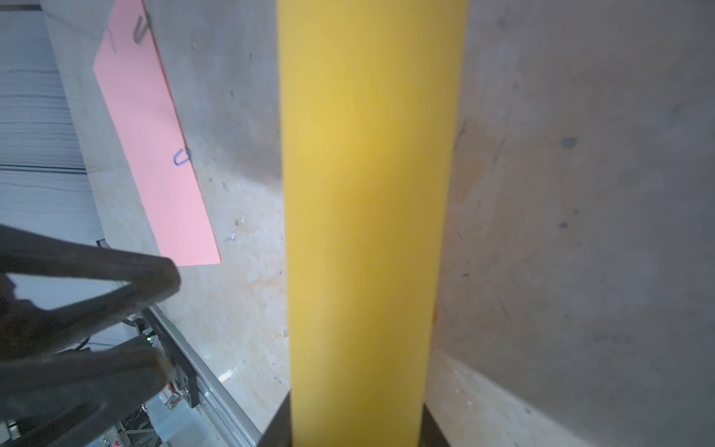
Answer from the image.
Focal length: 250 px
Q1. Which is closer: the surface at x=171, y=96, the surface at x=201, y=420? Return JSON.
A1. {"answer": "surface at x=171, y=96"}

Q2. Can you estimate how far the surface at x=201, y=420 is from the surface at x=476, y=51 in cm? Return JSON.
A2. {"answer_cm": 48.0}

Q3. What's the length of the vector from the surface at x=626, y=423 to the surface at x=579, y=288 in cm? Return JSON.
A3. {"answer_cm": 4.0}

Q4. Range to the surface at x=476, y=51 in cm? Return JSON.
A4. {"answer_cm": 7.2}

Q5. Estimate the distance between the camera and the surface at x=215, y=221. Answer in cm. Return JSON.
A5. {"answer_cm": 19.2}

Q6. How far is the surface at x=503, y=68 from the surface at x=171, y=96 in cm? Return JSON.
A6. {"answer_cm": 21.7}

Q7. How far does the surface at x=503, y=68 lie from the point of view of this shot in cm? Return JSON.
A7. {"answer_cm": 6.9}

Q8. Can you tell if the surface at x=579, y=288 is more than 3 cm away from the camera? Return JSON.
A8. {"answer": true}

